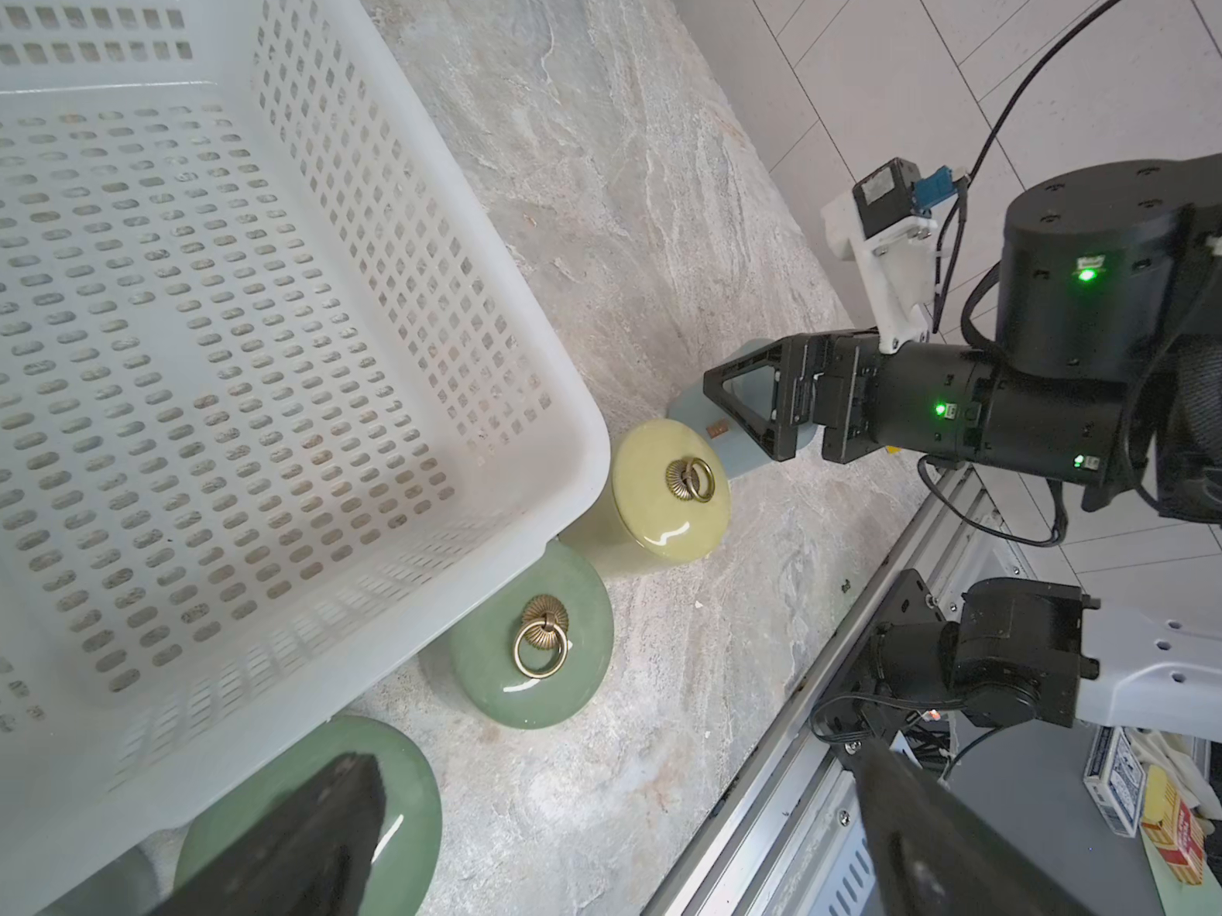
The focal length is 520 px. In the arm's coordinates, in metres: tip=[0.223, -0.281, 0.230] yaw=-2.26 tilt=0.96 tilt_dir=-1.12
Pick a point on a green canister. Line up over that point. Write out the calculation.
Green canister: at (409, 808)
Going straight down, the gripper lands at: (413, 714)
Gap right in the image ≈ -0.014 m
Gap up in the image ≈ -0.026 m
Image right, in the arm's axes = (cos(yaw), sin(yaw)) = (cos(-2.26), sin(-2.26)) = (-0.636, -0.772)
Image up, in the arm's axes = (-sin(yaw), cos(yaw)) = (0.772, -0.636)
Move = gap right · image right + gap up · image up = -0.014 · (-0.636, -0.772) + (-0.026) · (0.772, -0.636) = (-0.011, 0.027) m
New position = tip + move = (0.223, -0.281) + (-0.011, 0.027) = (0.212, -0.254) m
Distance to move = √((-0.011)² + 0.027²) = 0.029 m
Lined up before the move (within 0.02 m)? 0.029 ≥ 0.02, so no
